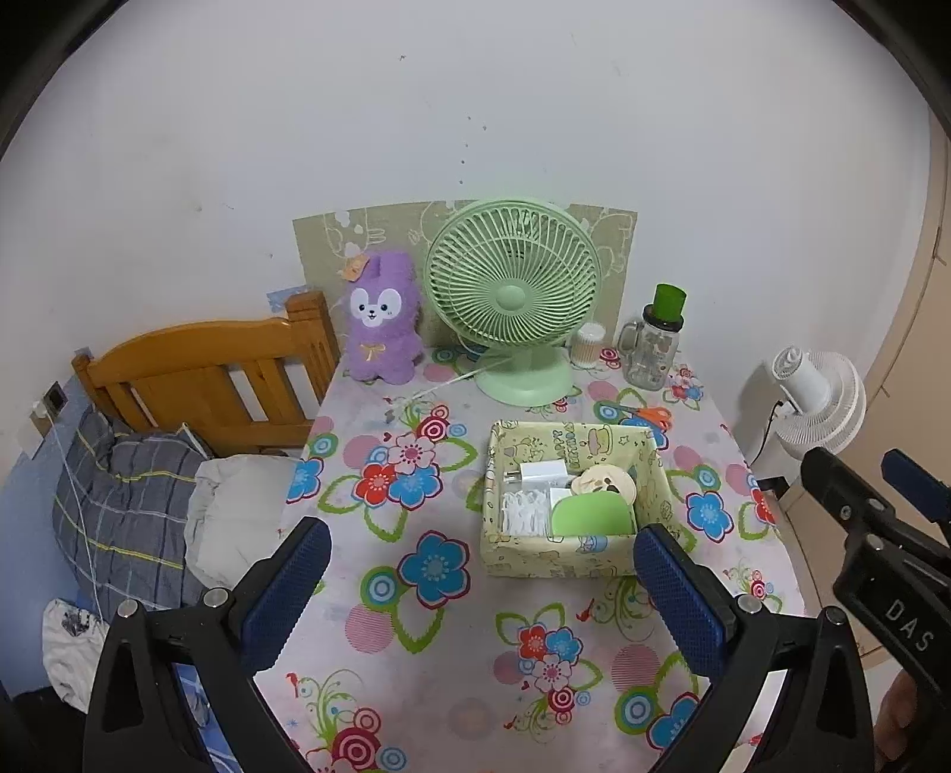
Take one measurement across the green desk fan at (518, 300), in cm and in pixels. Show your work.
Physical span: about 21.7 cm
Edges: (423, 273), (586, 320)
Apparent span = sqrt((586 - 423)^2 + (320 - 273)^2) = 170 px
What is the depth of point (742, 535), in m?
0.395
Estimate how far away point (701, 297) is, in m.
0.635
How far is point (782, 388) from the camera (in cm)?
62.0
